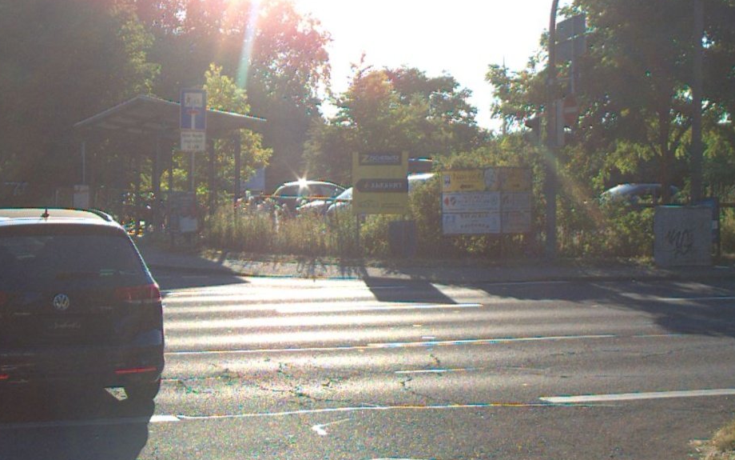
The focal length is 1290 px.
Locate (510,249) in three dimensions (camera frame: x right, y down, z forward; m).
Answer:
(2.95, 0.37, 27.03)

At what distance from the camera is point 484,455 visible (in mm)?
8230

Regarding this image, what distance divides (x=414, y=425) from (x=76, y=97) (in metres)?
55.5

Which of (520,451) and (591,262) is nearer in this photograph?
(520,451)

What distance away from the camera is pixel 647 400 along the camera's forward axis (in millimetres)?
10700

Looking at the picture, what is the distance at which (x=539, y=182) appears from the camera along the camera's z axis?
28441 mm

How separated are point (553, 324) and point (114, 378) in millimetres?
8933

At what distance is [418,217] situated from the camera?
2767 cm

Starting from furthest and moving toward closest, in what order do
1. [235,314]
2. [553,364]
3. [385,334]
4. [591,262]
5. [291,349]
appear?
[591,262] → [235,314] → [385,334] → [291,349] → [553,364]

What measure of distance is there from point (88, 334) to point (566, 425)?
11.4ft

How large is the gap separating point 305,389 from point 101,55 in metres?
55.5

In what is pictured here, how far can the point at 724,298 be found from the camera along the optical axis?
67.4ft

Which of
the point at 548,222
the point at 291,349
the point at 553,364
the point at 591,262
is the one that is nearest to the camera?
the point at 553,364

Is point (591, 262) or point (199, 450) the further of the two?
point (591, 262)

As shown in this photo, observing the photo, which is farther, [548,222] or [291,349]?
[548,222]

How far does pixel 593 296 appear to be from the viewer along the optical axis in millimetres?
20830

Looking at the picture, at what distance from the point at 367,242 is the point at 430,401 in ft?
58.3

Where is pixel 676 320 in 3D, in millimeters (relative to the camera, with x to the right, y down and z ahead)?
(4044, 1123, 17268)

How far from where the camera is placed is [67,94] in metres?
64.5

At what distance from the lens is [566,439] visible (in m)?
8.88

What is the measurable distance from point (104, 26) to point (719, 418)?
55472mm

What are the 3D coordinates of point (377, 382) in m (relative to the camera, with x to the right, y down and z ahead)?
(0.08, 1.29, 11.58)

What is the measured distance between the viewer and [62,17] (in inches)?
2437
